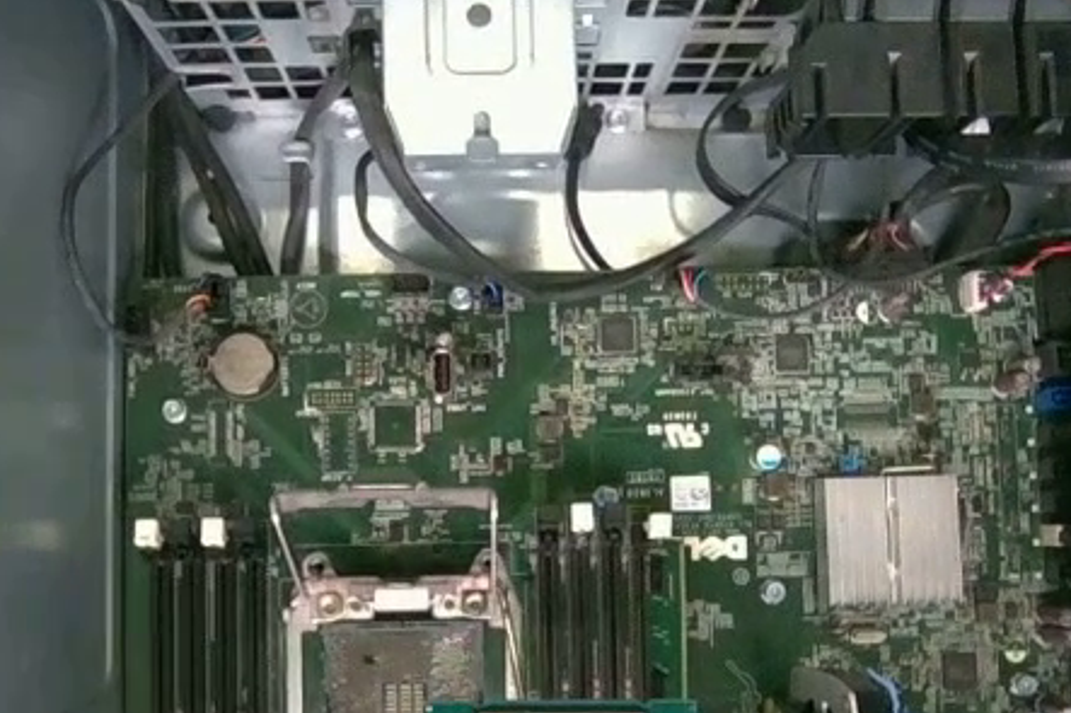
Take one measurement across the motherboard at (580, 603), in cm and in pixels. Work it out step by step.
Actual span ~ 30.6 cm
Endpoints: (124, 603), (1060, 603)
Span in the image = 1060 - 124 = 936 px
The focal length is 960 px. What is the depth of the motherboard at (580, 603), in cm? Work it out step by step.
Depth = focal length * actual span / span in the image = 960 * 30.6 / 936 = 31.4 cm
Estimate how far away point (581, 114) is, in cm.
32.6
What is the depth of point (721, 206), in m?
0.336
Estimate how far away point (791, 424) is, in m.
0.317
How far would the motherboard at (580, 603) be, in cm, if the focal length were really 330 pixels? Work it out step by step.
Depth = focal length * actual span / span in the image = 330 * 30.6 / 936 = 10.8 cm
